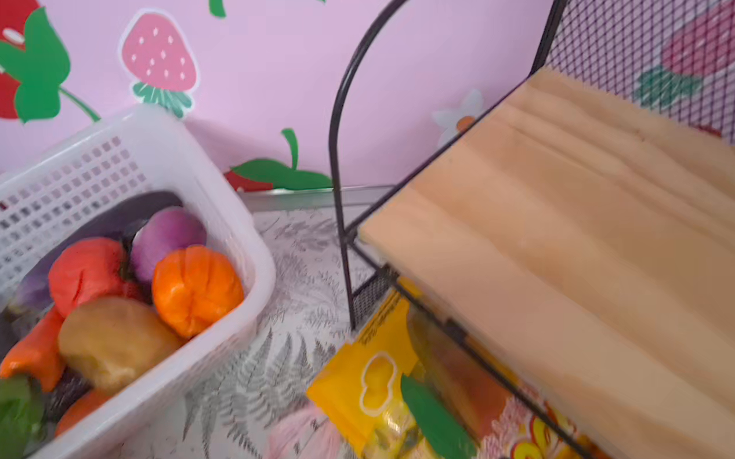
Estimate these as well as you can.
### Find a crinkly yellow snack packet. Give the pixel, then the depth in centimetres. It may not be in the frame, in which case answer "n/a".
[389, 405], 23 cm

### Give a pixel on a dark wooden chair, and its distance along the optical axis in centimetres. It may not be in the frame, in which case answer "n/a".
n/a

